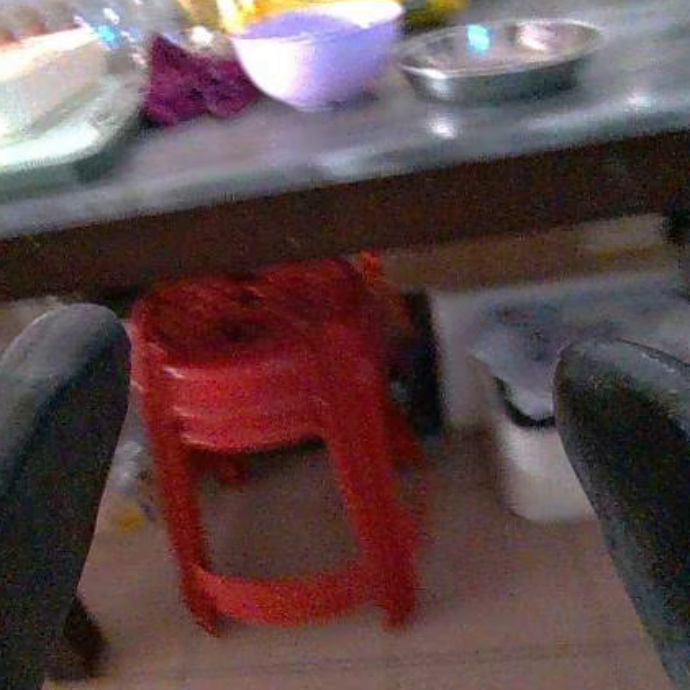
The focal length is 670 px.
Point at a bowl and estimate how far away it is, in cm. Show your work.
Pixel: (318, 56)
Edges: (247, 72), (397, 39)
Size in the image = √((397 − 247)² + (72 − 39)²) = 154 px
Actual size ≈ 12.2 cm
Distance from the camera = focal length × actual size ÷ size in the image = 670 × 12.2 ÷ 154 = 53.1 cm
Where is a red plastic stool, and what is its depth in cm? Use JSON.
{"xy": [267, 359], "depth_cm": 73.4}
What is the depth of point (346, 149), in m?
0.47
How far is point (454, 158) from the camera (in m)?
0.44
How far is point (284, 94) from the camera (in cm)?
53.5
